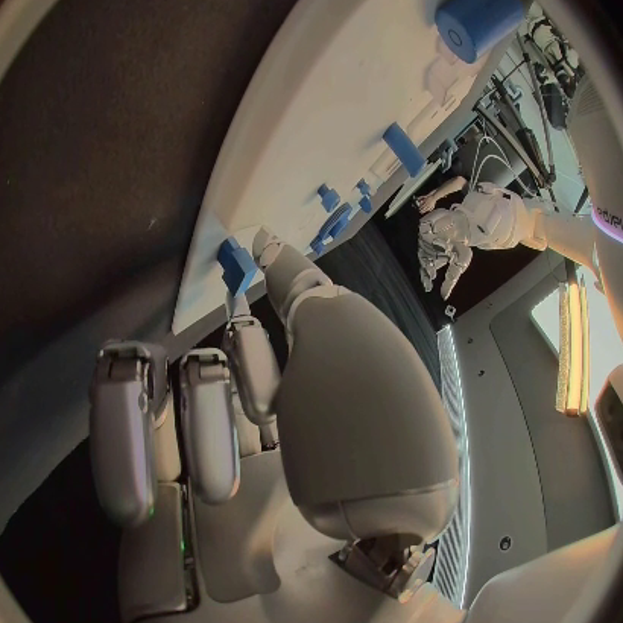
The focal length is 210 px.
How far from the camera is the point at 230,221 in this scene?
88mm

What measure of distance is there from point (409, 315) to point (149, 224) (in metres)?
2.35

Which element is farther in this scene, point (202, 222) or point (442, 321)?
point (442, 321)

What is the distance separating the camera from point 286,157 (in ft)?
0.26

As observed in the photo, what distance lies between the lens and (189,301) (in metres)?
0.14

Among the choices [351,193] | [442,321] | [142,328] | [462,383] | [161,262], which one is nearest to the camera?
[161,262]

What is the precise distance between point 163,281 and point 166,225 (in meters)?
0.04

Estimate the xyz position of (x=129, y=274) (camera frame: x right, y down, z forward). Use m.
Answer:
(-0.088, -0.016, 0.075)

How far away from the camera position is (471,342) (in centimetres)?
198.3

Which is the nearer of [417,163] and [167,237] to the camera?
[167,237]

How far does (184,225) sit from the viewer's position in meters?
0.09

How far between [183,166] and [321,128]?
61mm

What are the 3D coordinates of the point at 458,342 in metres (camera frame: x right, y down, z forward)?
(1.824, 0.276, 2.182)

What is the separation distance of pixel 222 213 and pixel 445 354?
2.78 meters

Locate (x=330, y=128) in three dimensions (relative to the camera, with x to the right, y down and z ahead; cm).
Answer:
(1.0, -7.0, 8.5)

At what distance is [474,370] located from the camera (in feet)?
5.54

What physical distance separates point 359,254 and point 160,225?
1.76m

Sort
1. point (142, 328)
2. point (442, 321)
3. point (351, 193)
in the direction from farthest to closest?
1. point (442, 321)
2. point (351, 193)
3. point (142, 328)

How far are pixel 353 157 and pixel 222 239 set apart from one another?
104 mm

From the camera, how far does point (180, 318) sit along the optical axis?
14.5 cm

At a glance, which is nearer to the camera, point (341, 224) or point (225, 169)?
point (225, 169)

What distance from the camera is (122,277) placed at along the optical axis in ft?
0.23

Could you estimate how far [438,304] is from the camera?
254.5 centimetres
